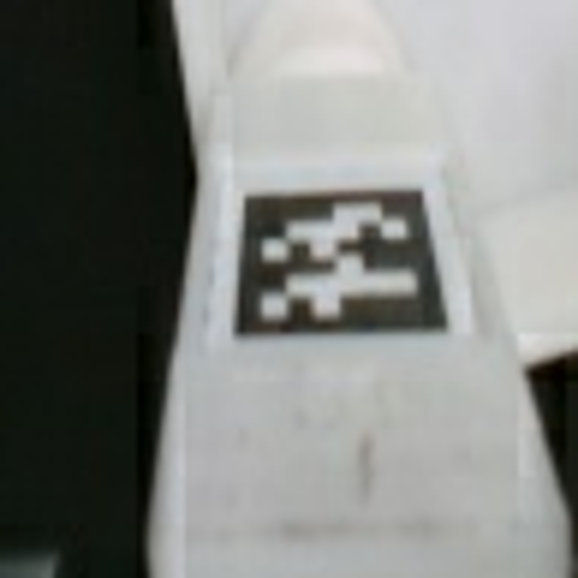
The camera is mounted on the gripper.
- Checking: how far is point (259, 569) from my camera right now?
- 6.5 cm
- Tell which is farther away: point (342, 163) or point (521, 98).
- point (521, 98)
- Compare point (360, 199) with point (247, 50): which one is closer to the camera?
- point (360, 199)
- Does point (372, 62) sit beyond the 5 cm mark from the camera? Yes or no?
- yes
- Q: distance between point (360, 199) and point (259, 569)?
- 3.1 cm
